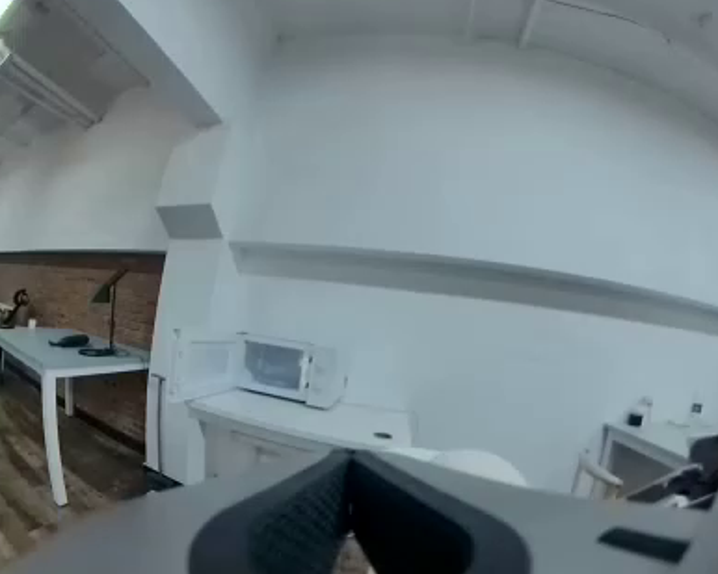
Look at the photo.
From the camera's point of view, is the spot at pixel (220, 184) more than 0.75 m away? yes
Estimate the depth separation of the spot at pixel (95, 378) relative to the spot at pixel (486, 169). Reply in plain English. The depth of the spot at pixel (95, 378) exceeds that of the spot at pixel (486, 169) by 0.30 m.
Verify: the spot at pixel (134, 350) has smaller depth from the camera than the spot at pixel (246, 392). no
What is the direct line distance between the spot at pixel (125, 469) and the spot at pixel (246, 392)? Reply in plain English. A string stretched from the spot at pixel (125, 469) to the spot at pixel (246, 392) would measure 1.18 m.
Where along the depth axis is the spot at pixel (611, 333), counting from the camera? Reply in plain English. Seen from the camera, the spot at pixel (611, 333) lies at a depth of 1.18 m.
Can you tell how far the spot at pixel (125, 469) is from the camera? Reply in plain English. Seen from the camera, the spot at pixel (125, 469) lies at a depth of 1.21 m.
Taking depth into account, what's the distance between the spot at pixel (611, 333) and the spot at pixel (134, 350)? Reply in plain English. The real-world distance between the spot at pixel (611, 333) and the spot at pixel (134, 350) is approximately 2.82 m.
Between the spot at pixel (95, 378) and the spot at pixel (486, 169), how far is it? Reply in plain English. The distance separating the spot at pixel (486, 169) and the spot at pixel (95, 378) is roughly 2.92 m.
